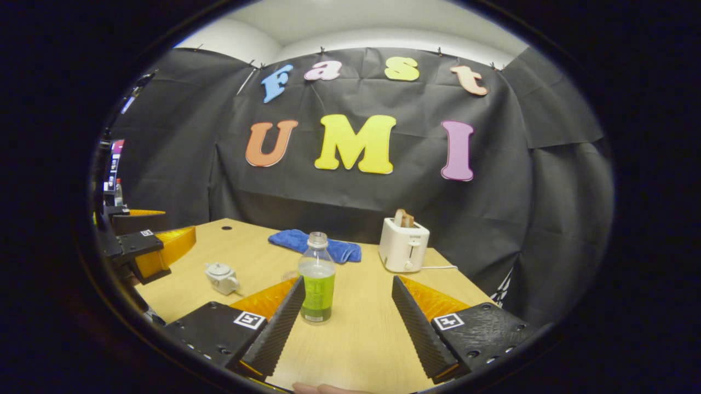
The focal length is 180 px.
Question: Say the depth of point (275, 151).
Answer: 80.2 centimetres.

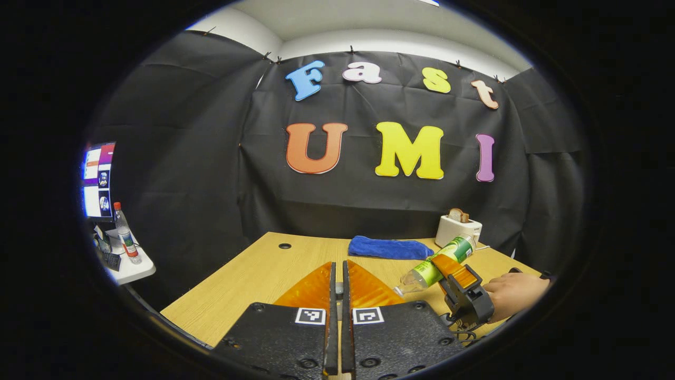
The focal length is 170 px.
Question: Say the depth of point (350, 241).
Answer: 66.1 centimetres.

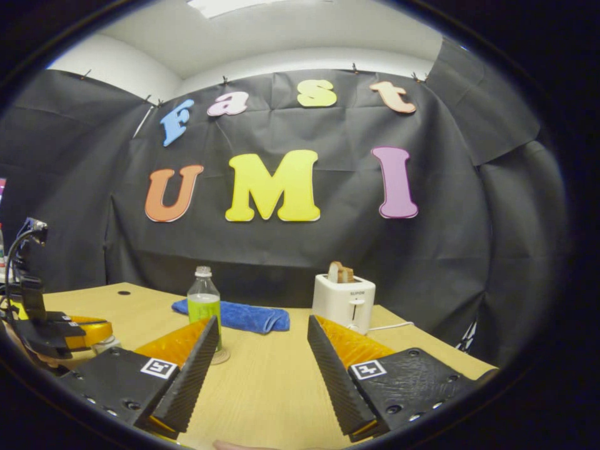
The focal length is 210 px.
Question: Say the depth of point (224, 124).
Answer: 77.7 centimetres.

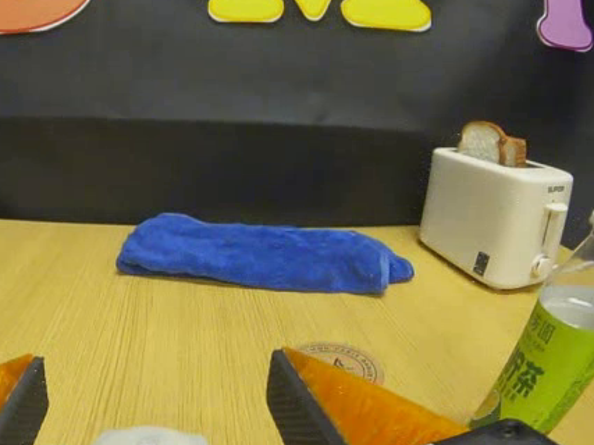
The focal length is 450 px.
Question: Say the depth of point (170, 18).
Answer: 52.7 centimetres.

